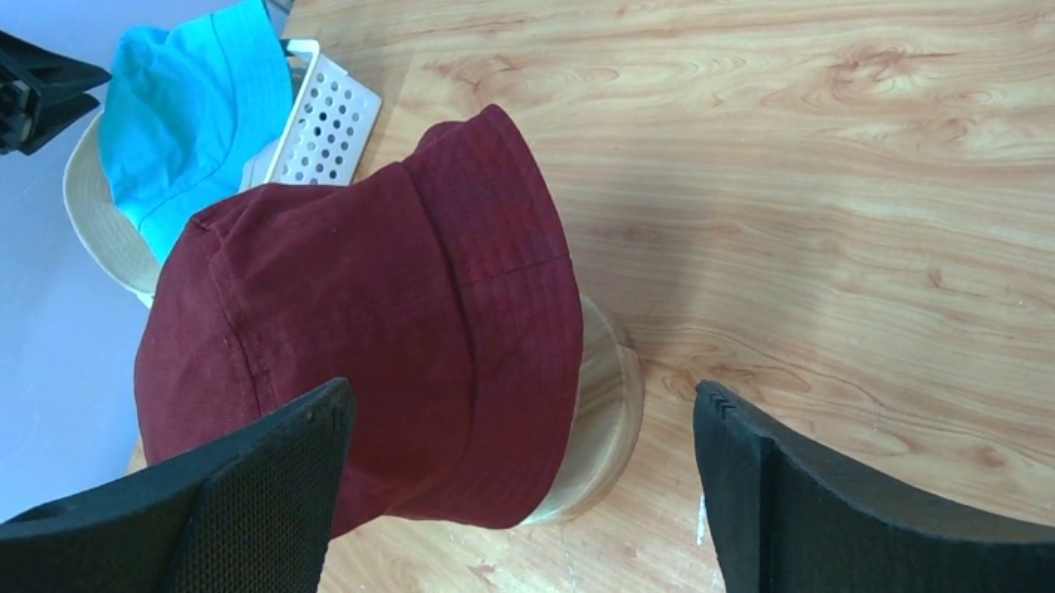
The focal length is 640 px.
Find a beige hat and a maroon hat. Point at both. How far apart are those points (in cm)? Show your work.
Beige hat: pixel (111, 237), depth ≈ 65.6 cm
Maroon hat: pixel (391, 282), depth ≈ 23.6 cm
Offset across the image ≈ 40.1 cm
Depth offset = 65.6 - 23.6 = 42.0 cm
Distance = sqrt(offset across the image^2 + depth offset^2) = sqrt(40.1^2 + 42.0^2) = 58.1 cm
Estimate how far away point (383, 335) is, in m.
0.233
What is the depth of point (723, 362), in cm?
35.3
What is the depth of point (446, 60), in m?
0.585
